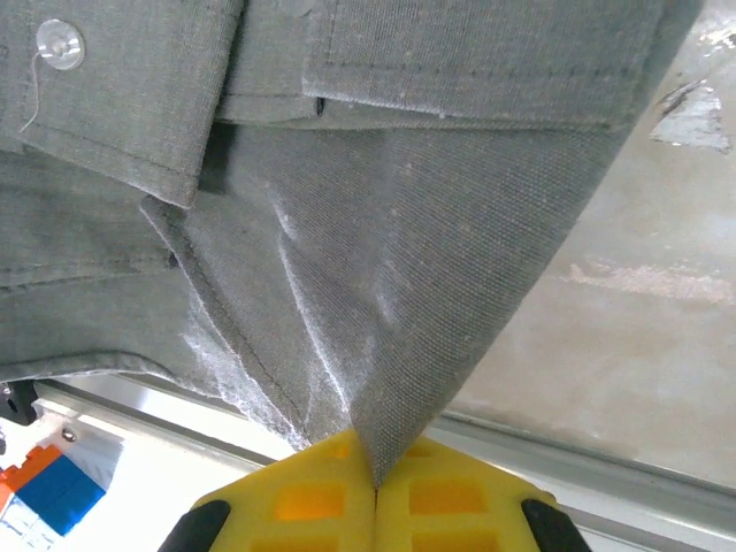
> Let me know the depth of the spot at pixel (619, 357). In inches, please. Roughly is fine.
5
> Okay, the spot at pixel (181, 430) versus the spot at pixel (710, 424): which one's closer to the camera?
spot at pixel (710, 424)
> What's the distance to the spot at pixel (31, 119) from the camera position in inches? Roughly is fine.
5
> The spot at pixel (181, 430) from the spot at pixel (619, 357), distance in inches? Roughly is fine.
8
> how much farther is the spot at pixel (23, 391) compared to the spot at pixel (115, 174)
In inches, please. Roughly is fine.
6
> What depth would a depth sensor at the camera report for the spot at pixel (491, 437) in inches? Roughly is fine.
6
> What's the length of the vector from the spot at pixel (31, 119) to the spot at pixel (491, 437) in inches? Roughly is fine.
7
